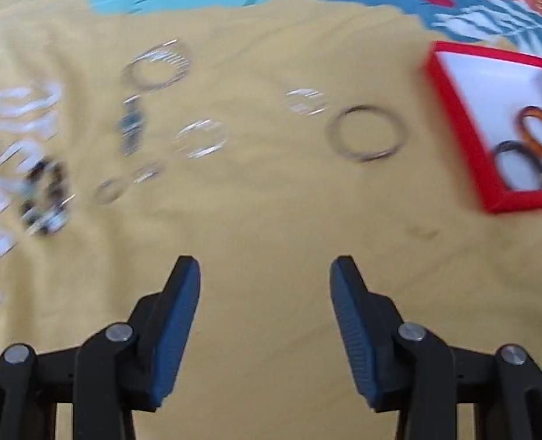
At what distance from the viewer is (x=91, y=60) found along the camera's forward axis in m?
0.365

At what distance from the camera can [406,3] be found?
1.455ft

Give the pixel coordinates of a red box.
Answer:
(486, 129)

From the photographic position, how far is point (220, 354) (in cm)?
21.3

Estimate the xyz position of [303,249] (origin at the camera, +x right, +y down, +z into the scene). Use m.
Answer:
(0.023, 0.021, 0.255)

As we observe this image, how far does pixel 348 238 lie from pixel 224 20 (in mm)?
319

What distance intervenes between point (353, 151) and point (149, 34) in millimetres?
293

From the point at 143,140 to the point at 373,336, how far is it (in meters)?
0.285

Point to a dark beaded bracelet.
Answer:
(45,200)

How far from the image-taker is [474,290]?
0.776ft

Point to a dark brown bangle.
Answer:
(522,165)

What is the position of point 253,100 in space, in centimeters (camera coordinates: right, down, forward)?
(-1.7, -11.5, 33.2)

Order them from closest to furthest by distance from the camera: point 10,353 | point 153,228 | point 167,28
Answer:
point 10,353, point 153,228, point 167,28

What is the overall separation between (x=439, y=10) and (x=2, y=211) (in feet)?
2.057

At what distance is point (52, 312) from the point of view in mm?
217

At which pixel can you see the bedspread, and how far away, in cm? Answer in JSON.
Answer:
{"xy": [271, 233], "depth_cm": 26.1}

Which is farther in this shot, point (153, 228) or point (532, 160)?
point (532, 160)

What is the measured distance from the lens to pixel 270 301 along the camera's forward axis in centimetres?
23.4

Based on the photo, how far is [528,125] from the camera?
0.325 meters

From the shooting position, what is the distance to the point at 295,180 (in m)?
0.287

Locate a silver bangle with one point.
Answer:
(365, 133)

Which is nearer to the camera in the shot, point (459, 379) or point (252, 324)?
point (459, 379)
